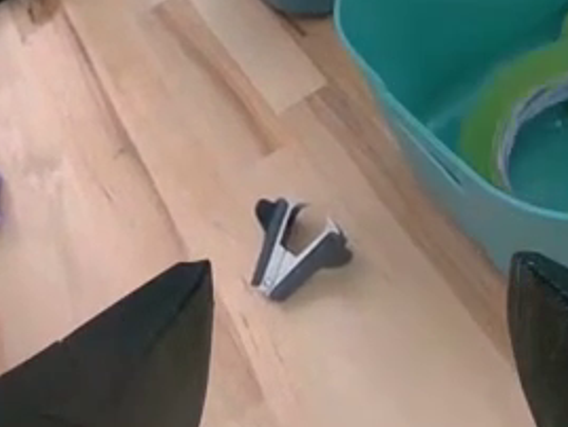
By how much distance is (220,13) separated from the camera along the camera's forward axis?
1.727ft

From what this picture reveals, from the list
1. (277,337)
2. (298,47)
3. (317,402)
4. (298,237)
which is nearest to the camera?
(317,402)

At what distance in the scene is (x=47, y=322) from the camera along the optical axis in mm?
422

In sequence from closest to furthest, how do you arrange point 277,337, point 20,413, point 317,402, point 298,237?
point 20,413
point 317,402
point 277,337
point 298,237

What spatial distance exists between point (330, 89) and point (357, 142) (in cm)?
5.1

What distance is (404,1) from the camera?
351mm

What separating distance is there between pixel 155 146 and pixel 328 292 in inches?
6.83

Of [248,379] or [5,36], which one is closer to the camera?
[248,379]

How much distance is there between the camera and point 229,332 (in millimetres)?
382

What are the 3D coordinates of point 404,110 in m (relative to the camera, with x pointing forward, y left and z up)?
(0.276, -0.049, 0.042)

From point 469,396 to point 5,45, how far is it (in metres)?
0.483

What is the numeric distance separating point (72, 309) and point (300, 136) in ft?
0.578

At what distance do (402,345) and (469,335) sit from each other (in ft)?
0.111

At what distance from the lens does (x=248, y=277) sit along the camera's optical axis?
0.397 m

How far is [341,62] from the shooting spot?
46.2cm

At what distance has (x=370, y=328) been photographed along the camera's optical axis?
0.358m

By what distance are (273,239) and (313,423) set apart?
0.098 metres

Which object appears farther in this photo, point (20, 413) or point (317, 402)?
point (317, 402)

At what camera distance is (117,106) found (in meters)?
0.506

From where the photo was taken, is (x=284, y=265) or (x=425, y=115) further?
(x=425, y=115)

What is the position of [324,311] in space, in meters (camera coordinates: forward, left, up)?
(0.372, -0.022, -0.052)

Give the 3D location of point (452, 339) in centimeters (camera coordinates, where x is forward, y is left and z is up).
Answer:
(34.3, -8.4, -6.2)

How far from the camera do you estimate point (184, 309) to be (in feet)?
0.278
